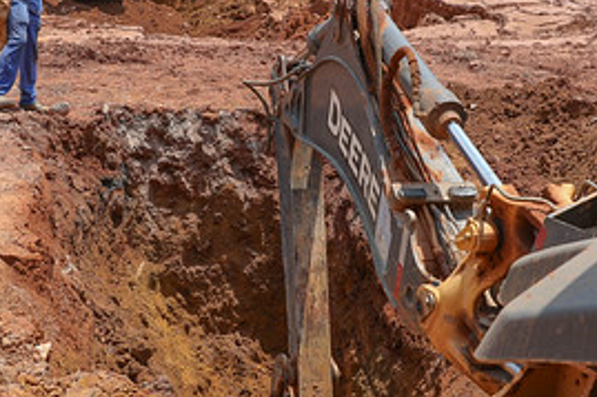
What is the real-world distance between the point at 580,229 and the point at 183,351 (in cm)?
515

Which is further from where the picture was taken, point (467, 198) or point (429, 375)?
point (429, 375)

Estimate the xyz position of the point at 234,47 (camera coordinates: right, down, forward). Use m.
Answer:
(-0.76, -1.77, 11.05)

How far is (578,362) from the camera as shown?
4.87ft

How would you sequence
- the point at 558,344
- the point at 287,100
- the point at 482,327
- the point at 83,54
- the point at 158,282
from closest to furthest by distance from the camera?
1. the point at 558,344
2. the point at 482,327
3. the point at 287,100
4. the point at 158,282
5. the point at 83,54

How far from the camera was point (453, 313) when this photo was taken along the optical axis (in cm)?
283

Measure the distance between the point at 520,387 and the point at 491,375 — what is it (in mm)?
441

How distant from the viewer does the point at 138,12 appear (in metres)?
15.0

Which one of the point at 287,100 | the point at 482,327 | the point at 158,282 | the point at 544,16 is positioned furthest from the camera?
the point at 544,16

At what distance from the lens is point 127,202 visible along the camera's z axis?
7794 mm

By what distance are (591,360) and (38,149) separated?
21.0 feet

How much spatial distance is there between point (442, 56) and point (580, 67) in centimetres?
140

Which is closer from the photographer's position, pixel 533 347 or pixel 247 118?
pixel 533 347

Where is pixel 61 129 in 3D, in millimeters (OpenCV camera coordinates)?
(-1985, -575, 7807)

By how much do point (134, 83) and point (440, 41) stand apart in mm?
3734

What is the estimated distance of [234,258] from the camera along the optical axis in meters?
7.87

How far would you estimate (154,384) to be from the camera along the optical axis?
581 cm

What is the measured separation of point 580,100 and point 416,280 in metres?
5.67

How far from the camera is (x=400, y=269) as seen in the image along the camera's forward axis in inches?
129

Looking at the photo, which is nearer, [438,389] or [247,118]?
[438,389]

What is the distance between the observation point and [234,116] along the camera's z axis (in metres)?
8.22

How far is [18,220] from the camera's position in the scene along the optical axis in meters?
5.91

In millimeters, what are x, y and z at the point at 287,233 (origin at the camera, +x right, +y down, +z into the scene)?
(-69, 204, 5522)
